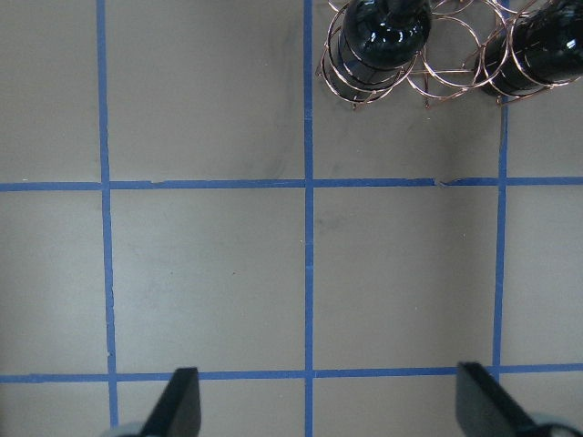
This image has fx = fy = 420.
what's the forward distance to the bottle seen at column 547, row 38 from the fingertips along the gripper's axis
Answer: 21.2 cm
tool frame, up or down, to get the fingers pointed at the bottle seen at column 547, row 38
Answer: up
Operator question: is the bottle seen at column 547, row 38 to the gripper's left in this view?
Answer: no
